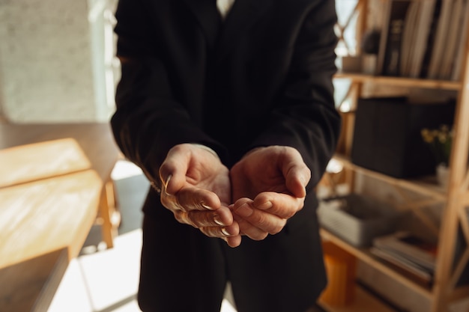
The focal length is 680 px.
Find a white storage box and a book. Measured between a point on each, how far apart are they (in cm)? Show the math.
White storage box: at (356, 218), depth ≈ 241.7 cm
Book: at (409, 248), depth ≈ 224.1 cm
Offset in the image plane ≈ 16.5 cm
Depth offset = 241.7 - 224.1 = 17.6 cm
Straight-line distance = sqrt(offset in the image plane^2 + depth offset^2) = sqrt(16.5^2 + 17.6^2) = 24.1 cm
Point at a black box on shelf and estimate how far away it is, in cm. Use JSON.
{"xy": [396, 135], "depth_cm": 217.3}
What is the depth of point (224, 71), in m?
1.466
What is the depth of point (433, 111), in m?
2.140
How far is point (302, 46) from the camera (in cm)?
147.9
